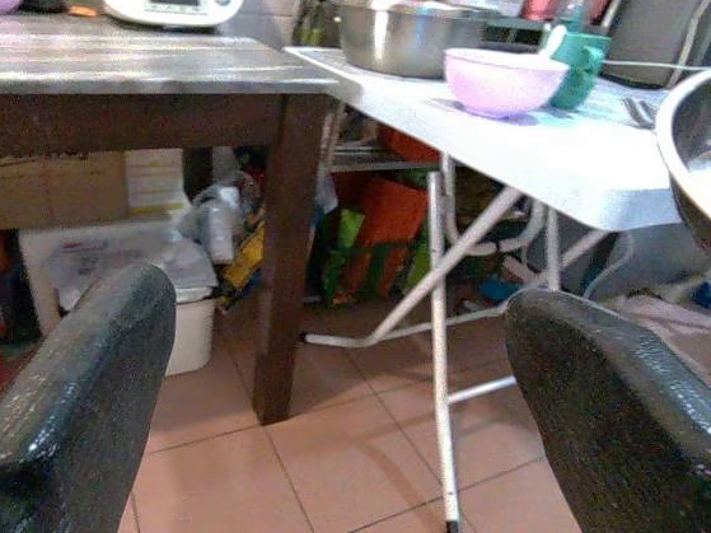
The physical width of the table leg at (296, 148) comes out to 7 cm.
